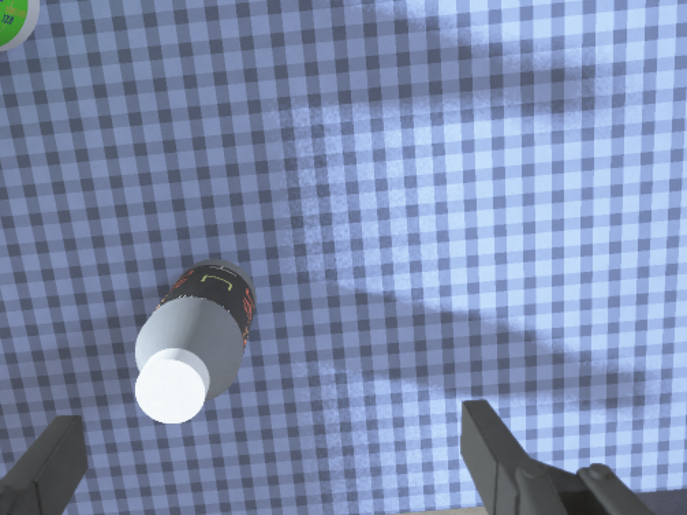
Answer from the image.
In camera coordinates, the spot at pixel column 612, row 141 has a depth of 39.2 centimetres.
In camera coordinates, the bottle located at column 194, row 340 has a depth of 29.0 centimetres.
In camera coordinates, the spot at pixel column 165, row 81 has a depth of 37.1 centimetres.
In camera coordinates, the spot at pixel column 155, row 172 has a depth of 38.3 centimetres.
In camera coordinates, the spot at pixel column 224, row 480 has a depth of 43.4 centimetres.
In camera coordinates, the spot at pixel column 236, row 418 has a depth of 42.3 centimetres.
